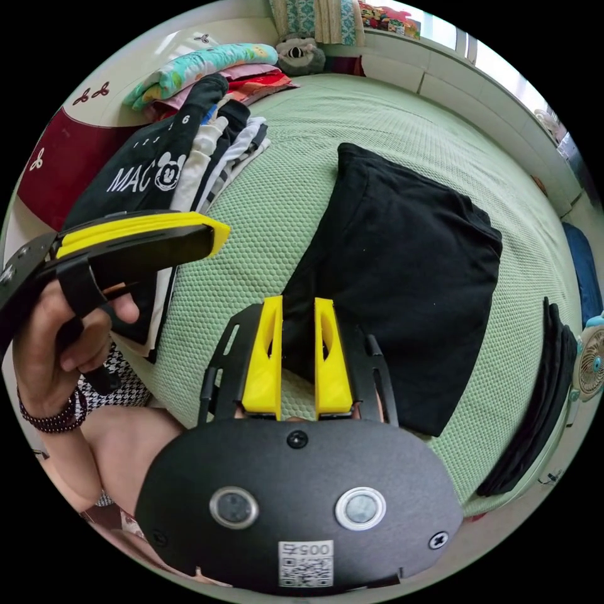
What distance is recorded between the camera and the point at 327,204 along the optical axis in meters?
0.192

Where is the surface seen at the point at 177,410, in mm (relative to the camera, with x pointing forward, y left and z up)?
(191, 186, -151)

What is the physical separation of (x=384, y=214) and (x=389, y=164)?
0.102 metres

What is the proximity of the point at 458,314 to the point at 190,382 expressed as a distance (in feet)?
1.083

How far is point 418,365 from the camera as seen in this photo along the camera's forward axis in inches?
5.92

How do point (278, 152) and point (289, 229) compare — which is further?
point (278, 152)

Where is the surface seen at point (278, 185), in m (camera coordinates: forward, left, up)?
(0.206, 0.034, 0.165)

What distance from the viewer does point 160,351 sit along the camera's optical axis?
7.84 inches

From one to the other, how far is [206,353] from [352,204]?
23.9 cm

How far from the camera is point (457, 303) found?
0.149 meters

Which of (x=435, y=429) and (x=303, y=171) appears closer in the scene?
(x=435, y=429)

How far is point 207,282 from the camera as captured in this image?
19.8 cm

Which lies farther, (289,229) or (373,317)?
(289,229)

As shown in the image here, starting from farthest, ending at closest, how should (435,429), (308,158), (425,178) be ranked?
(308,158) > (425,178) > (435,429)

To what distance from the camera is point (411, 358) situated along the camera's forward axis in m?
0.152

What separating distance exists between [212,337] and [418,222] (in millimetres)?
279

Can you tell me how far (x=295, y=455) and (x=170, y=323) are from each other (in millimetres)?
244

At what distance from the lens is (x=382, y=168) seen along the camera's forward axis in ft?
0.575

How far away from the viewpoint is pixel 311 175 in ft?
0.669

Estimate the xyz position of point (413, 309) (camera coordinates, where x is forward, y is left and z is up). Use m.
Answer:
(0.155, -0.109, -0.003)

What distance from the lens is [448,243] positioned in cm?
16.2

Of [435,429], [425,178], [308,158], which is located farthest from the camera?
[308,158]

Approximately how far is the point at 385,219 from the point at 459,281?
112 mm
